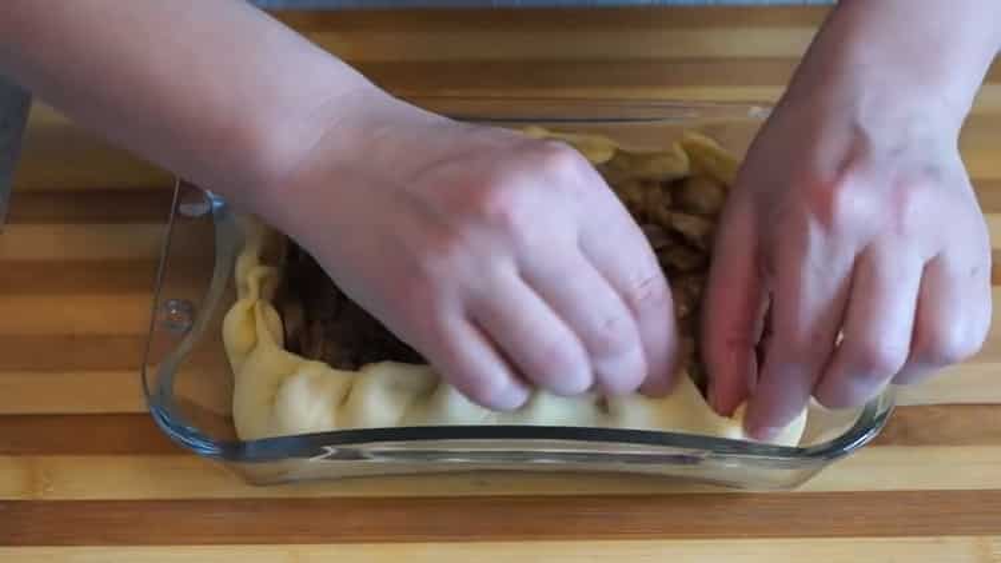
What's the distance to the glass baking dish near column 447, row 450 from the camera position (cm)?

68.3 cm.

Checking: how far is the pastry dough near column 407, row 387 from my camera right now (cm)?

69.6 cm.

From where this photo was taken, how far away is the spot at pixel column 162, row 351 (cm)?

72.5 cm.

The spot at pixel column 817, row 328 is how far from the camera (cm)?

63.7 cm.

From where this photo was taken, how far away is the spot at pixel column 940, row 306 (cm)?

63.2 cm.

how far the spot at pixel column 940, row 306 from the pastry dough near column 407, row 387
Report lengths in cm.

19.0 cm.

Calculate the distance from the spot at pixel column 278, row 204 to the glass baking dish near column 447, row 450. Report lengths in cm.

11.1 cm.

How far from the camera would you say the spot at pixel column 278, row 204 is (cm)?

63.5 cm.

